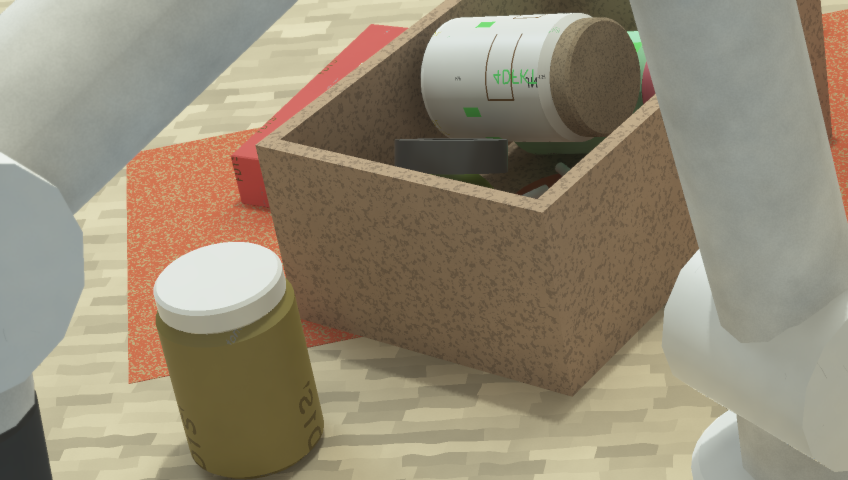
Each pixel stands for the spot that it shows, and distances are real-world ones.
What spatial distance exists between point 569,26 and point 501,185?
0.537ft

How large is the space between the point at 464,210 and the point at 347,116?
15.3cm

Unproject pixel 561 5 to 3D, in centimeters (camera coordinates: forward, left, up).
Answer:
(156.6, -9.1, 15.4)

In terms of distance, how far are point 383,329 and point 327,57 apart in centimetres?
38.1

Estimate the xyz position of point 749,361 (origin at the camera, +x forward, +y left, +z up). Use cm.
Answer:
(110.9, -15.2, -5.7)

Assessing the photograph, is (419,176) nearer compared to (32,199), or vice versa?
(32,199)

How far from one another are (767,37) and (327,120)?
43.6cm

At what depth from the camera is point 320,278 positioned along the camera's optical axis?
4.559 ft

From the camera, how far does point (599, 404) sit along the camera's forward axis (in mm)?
1300

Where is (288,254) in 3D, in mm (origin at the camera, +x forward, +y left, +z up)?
(1396, 80, -9)

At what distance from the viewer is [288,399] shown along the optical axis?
127.3cm

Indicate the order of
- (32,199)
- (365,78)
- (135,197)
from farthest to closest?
(135,197), (365,78), (32,199)

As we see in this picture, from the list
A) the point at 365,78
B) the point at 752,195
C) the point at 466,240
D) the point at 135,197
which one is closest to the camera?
the point at 752,195

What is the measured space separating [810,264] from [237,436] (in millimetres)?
350

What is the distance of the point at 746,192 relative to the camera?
104.9 centimetres

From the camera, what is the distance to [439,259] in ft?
4.318

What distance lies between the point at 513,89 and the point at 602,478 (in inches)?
10.13

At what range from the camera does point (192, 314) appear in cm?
123.7

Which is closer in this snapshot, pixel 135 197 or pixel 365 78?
pixel 365 78

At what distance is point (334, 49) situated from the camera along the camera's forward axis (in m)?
1.718

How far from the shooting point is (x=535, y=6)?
1543 millimetres

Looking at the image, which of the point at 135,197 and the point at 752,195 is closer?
the point at 752,195

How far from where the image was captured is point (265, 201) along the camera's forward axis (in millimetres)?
1537
